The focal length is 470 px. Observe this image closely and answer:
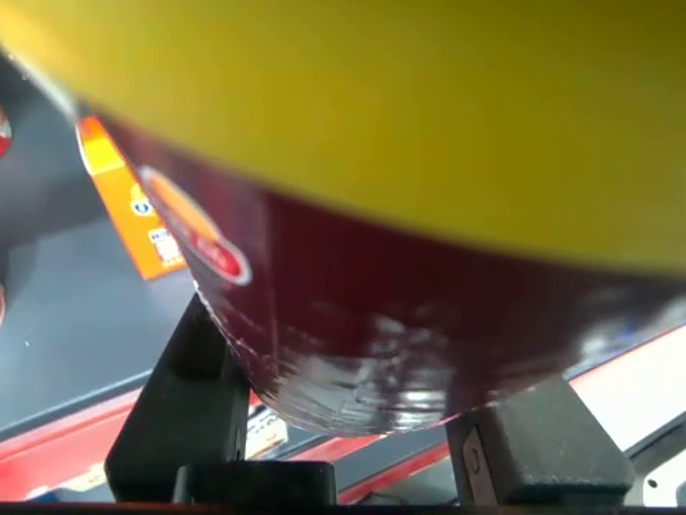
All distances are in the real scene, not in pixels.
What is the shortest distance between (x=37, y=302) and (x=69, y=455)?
95 mm

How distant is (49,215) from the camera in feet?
1.002

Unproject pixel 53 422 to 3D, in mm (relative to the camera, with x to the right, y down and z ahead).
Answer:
(-156, 89, 234)

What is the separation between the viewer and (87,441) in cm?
24.1

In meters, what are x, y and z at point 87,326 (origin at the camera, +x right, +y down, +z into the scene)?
(-0.153, 0.042, 0.266)

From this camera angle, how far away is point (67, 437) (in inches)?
9.26

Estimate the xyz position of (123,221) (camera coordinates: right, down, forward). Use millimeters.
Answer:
(-112, -19, 228)

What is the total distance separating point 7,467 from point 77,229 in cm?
15.0

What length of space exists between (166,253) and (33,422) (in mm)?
116

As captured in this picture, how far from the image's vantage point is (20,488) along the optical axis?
0.781 ft

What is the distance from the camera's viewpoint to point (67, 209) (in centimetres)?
30.9

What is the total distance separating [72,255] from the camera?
0.290 meters

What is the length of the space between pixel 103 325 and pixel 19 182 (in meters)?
0.143

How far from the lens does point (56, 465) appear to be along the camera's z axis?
0.239 metres

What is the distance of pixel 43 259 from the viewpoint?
28.6 centimetres

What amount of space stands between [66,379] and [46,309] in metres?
0.050

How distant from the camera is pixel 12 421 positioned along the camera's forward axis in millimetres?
233
